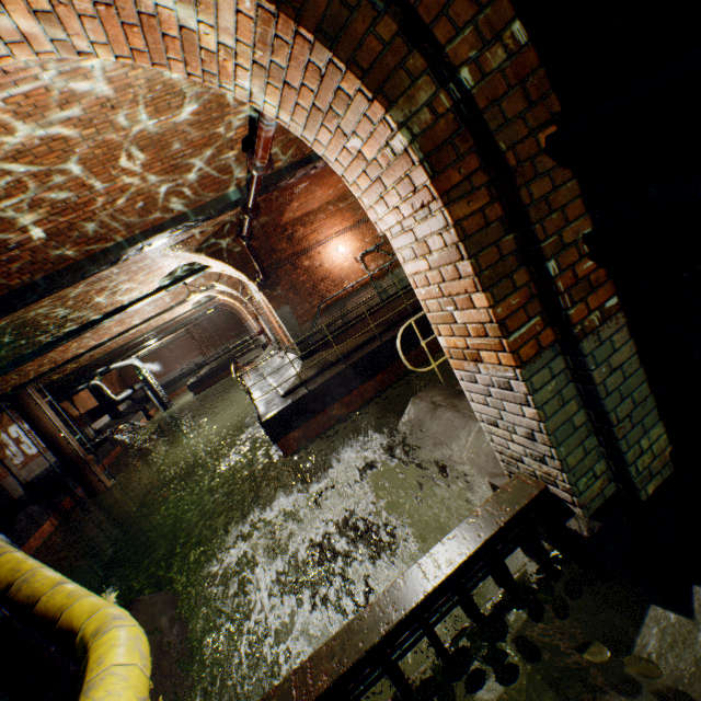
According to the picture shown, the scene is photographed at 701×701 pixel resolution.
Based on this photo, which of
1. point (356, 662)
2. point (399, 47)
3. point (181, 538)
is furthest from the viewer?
point (181, 538)

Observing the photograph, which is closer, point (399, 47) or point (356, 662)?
point (399, 47)

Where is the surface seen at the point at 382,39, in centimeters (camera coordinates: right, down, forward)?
(14, -134, 151)

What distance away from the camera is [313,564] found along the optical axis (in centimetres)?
409

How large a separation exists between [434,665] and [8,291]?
271 inches

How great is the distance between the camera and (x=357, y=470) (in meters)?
4.83

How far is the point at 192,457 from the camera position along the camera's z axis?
29031 millimetres

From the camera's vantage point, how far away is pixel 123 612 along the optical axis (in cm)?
298

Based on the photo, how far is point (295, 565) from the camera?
171 inches

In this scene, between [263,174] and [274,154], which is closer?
[263,174]

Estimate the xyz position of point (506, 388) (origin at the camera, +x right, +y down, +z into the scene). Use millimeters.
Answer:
(940, 228, 2111)

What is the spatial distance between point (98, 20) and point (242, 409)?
1307 inches

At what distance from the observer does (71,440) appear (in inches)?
615

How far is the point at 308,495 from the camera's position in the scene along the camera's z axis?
13500mm

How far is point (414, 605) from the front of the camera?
204 centimetres

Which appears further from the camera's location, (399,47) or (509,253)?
(509,253)

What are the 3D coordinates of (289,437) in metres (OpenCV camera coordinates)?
(-1.62, 2.32, 9.34)

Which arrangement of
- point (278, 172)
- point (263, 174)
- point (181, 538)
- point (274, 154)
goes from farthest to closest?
point (181, 538), point (278, 172), point (274, 154), point (263, 174)

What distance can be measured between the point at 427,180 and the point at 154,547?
69.8ft

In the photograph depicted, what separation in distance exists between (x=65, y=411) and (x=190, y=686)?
2988 centimetres

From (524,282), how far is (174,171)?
5002mm

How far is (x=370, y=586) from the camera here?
3209 millimetres

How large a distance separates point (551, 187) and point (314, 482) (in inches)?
366
